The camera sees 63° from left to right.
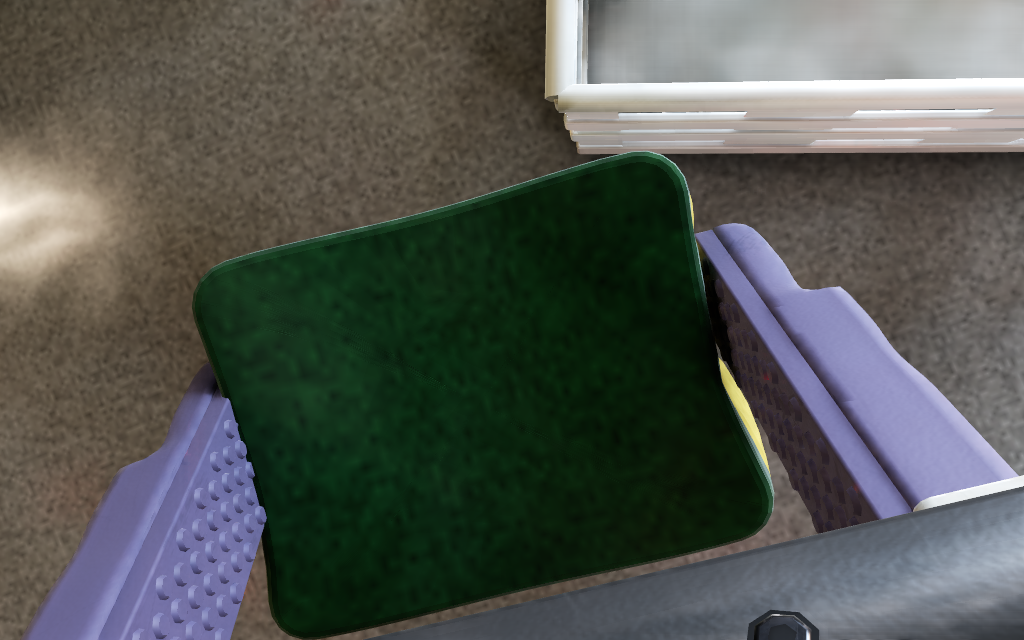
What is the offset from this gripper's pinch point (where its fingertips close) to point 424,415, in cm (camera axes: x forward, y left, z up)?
(-1.3, 0.9, -1.3)

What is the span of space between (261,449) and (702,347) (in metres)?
0.073

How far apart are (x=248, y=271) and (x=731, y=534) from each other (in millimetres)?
89

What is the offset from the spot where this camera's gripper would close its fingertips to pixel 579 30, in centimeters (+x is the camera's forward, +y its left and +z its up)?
(6.4, -2.3, 7.8)

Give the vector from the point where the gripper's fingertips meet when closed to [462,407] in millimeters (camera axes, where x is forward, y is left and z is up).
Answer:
(-13, 3, -11)

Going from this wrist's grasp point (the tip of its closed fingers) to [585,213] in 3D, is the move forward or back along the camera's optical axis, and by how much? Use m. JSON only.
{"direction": "back", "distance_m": 0.019}

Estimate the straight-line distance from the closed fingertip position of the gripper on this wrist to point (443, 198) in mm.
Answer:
108

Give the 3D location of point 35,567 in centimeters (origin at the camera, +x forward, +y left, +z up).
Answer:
(26.7, 15.2, -7.9)

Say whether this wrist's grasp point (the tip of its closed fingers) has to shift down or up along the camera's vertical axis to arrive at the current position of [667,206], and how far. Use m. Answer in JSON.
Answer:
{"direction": "up", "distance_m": 0.021}

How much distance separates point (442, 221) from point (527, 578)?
0.202 feet

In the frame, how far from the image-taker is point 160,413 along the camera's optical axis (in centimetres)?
26.2

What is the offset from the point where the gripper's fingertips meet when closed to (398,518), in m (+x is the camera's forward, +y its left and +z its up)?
(-0.013, 0.014, -0.030)

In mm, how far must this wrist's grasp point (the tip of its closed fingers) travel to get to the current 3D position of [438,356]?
15

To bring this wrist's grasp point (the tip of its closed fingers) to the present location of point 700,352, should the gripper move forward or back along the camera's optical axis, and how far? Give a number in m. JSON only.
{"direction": "back", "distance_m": 0.021}

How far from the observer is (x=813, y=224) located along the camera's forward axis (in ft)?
0.786

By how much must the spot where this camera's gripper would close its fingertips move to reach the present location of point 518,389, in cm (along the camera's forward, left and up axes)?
(-1.4, -0.6, -0.8)

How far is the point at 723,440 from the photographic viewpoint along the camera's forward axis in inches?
5.21

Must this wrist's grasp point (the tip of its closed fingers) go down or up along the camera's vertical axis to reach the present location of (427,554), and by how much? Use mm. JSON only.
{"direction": "down", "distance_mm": 36}

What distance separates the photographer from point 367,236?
0.453ft

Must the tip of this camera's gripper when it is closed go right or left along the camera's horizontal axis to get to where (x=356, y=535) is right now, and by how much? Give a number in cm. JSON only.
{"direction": "left", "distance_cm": 2.0}
